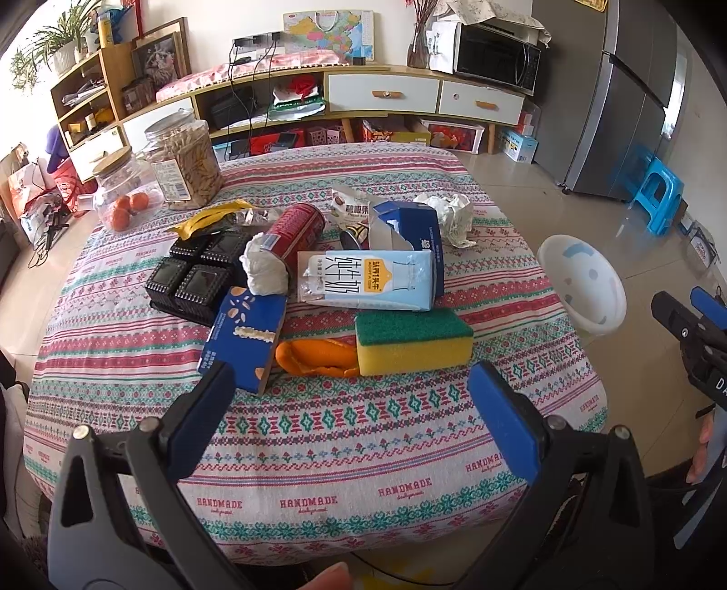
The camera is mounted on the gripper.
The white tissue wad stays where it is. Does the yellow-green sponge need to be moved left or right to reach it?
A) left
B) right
A
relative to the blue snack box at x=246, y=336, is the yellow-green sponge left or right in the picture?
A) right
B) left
A
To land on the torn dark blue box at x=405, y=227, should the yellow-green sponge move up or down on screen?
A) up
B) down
A
